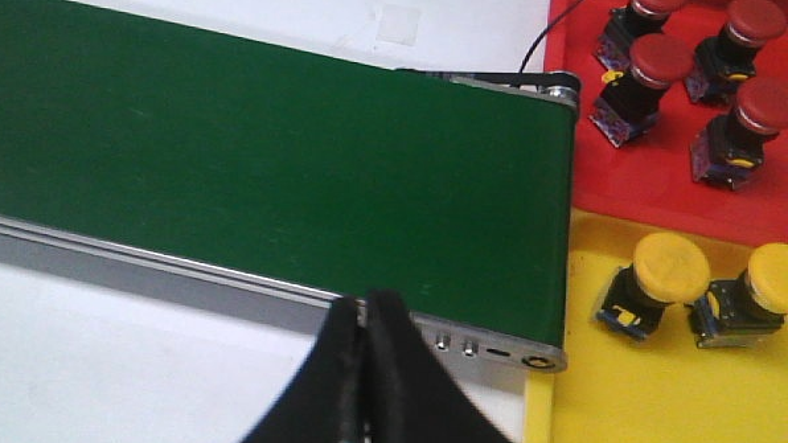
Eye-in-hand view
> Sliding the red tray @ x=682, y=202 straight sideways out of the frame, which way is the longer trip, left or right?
Left.
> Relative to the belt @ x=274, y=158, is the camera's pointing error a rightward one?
Yes.
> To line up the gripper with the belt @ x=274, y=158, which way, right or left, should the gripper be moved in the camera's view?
Left.
